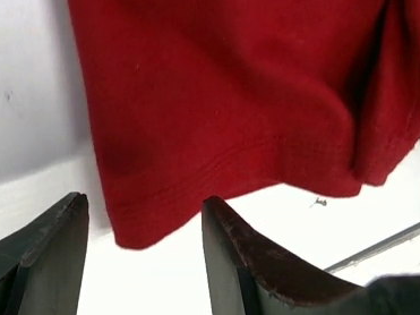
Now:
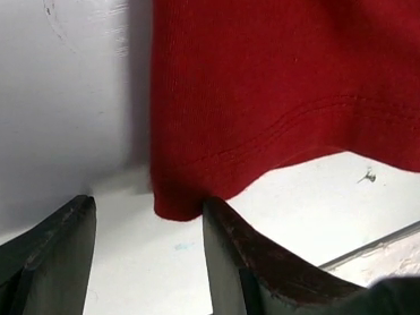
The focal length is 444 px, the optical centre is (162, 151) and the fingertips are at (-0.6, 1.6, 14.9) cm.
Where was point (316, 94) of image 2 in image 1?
[241, 139]
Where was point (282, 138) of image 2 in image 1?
[217, 176]
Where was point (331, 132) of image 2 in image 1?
[262, 167]
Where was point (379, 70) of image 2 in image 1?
[290, 117]
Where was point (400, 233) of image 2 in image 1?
[368, 251]
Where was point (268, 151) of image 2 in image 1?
[206, 187]
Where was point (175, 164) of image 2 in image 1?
[125, 202]
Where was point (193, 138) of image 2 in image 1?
[136, 181]
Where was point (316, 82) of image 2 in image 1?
[239, 130]
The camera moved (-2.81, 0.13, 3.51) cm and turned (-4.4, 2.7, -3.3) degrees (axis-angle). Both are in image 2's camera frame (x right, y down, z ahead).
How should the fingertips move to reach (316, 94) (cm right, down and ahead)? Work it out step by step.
Match in image 1: (241, 139)
Lens distortion: small
Without the rotation = (241, 139) rotated by (4.4, -2.7, 3.3) degrees = (221, 109)
Disparity in x = 221 − 316 = -95 px
Pixels from centre = 221 − 162 = 59 px
Depth = (focal length × move right − pixels from centre × move ahead) / disparity = (444 × (-2.81) − 59 × 3.51) / (-95) = (-1247.64 − 207.09) / (-95) = -1454.73 / (-95) = 15.3 cm
Right of the camera = (x − centre x) × depth / focal length = (316 − 162) × 15.3 / 444 = 5.3 cm
Down from the camera = (y − centre y) × depth / focal length = (94 − 151) × 15.3 / 444 = -2.0 cm
From the fingertips = (right, down, depth) − fingertips = (5.3, -2.0, 15.3) − (-0.6, 1.6, 14.9) = (5.9, -3.6, 0.4) cm
Between the fingers? no
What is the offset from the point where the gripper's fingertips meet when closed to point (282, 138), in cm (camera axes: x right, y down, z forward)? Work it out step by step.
Match in image 1: (217, 176)
Lens distortion: small
Without the rotation = (217, 176) rotated by (4.4, -2.7, 3.3) degrees = (195, 144)
Disparity in x = 195 − 282 = -87 px
Pixels from centre = 195 − 162 = 33 px
Depth = (focal length × move right − pixels from centre × move ahead) / disparity = (444 × (-2.81) − 33 × 3.51) / (-87) = (-1247.64 − 115.83) / (-87) = -1363.47 / (-87) = 15.7 cm
Right of the camera = (x − centre x) × depth / focal length = (282 − 162) × 15.7 / 444 = 4.2 cm
Down from the camera = (y − centre y) × depth / focal length = (138 − 151) × 15.7 / 444 = -0.5 cm
From the fingertips = (right, down, depth) − fingertips = (4.2, -0.5, 15.7) − (-0.6, 1.6, 14.9) = (4.8, -2.1, 0.8) cm
Between the fingers? no
